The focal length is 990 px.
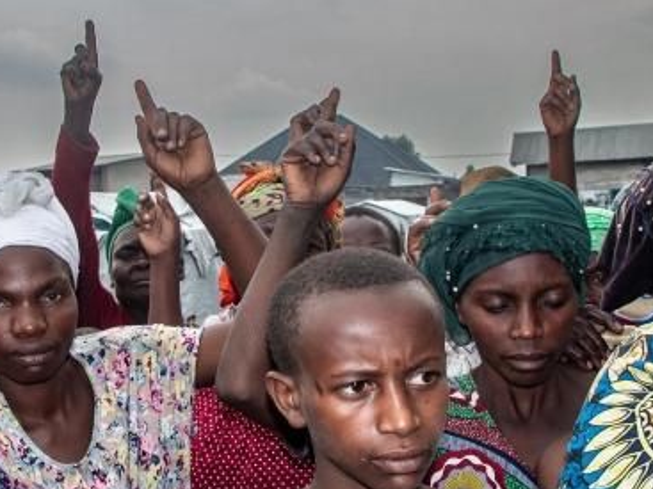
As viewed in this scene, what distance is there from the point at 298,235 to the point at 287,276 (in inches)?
13.6

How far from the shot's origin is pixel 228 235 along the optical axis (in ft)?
9.29

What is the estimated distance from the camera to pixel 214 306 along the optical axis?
790cm

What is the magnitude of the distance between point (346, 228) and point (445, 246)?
88.1 inches

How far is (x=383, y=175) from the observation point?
39180 millimetres

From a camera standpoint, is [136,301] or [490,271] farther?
[136,301]

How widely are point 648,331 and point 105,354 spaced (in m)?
1.41

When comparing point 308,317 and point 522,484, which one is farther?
point 522,484

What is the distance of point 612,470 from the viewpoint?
6.55 ft

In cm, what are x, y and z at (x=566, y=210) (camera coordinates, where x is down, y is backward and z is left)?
(-10, -283, -66)

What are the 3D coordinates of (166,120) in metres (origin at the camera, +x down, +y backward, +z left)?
(-0.36, -2.82, 0.46)

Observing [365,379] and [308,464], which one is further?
[308,464]

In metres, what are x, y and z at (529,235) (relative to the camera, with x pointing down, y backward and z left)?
(-0.03, -2.71, -0.54)

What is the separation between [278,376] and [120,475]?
0.67m

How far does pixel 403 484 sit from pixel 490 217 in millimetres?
994

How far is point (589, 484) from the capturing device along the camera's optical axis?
2014mm

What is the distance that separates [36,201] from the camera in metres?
2.83

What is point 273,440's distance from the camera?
2.70 m

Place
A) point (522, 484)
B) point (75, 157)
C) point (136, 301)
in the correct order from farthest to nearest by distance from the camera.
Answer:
point (136, 301) > point (75, 157) > point (522, 484)

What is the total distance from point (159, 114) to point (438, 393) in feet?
4.11

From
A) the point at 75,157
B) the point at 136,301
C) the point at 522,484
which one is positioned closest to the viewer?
the point at 522,484

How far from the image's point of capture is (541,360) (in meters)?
2.68

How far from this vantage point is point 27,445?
252cm
